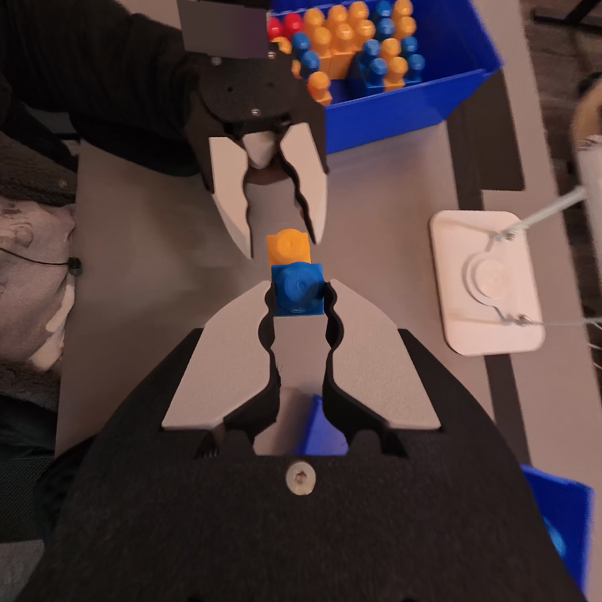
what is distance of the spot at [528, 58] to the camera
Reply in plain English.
Looking through the camera, the spot at [528, 58] is about 48.8 centimeters away.

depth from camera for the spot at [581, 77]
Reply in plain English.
In this image, the depth of the spot at [581, 77] is roughly 153.5 centimeters.

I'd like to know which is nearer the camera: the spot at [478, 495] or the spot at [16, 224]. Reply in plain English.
Of the spot at [478, 495] and the spot at [16, 224], the camera is closer to the spot at [478, 495].

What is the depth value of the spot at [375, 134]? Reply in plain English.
The spot at [375, 134] lies at roughly 38.3 centimeters from the camera.

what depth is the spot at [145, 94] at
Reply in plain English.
From the viewpoint of this photo, the spot at [145, 94] is 26.8 centimeters away.

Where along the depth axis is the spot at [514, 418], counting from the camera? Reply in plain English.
From the viewpoint of this photo, the spot at [514, 418] is 37.2 centimeters away.

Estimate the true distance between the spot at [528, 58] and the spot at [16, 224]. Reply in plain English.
Between the spot at [528, 58] and the spot at [16, 224], the distance is 85.9 centimeters.

